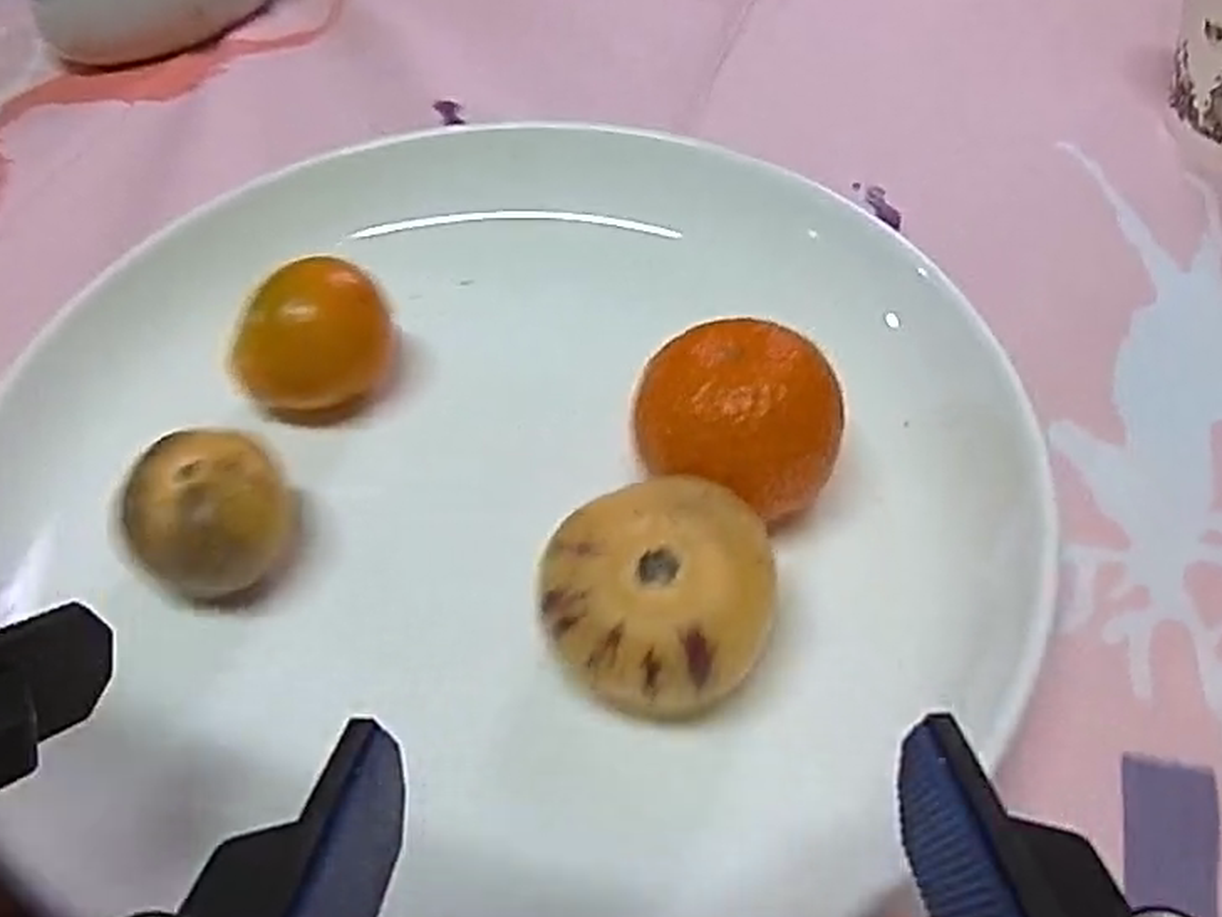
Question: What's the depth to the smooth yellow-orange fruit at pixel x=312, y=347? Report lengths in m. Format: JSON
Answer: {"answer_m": 0.239}

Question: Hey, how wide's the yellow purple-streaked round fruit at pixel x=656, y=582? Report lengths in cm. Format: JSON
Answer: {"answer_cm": 4.4}

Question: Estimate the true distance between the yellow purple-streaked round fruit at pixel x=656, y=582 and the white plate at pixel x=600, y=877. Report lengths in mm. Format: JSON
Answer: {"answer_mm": 56}

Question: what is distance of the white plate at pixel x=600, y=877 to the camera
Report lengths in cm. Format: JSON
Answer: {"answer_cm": 18.2}

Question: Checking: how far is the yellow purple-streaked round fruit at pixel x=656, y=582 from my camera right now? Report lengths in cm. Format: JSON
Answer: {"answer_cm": 18.8}

